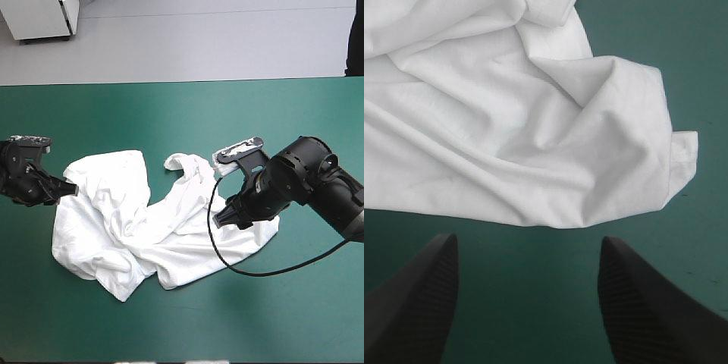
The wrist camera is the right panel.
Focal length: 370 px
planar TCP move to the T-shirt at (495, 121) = 23 mm left, then 6 mm up.
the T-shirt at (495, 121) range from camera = 274 mm.
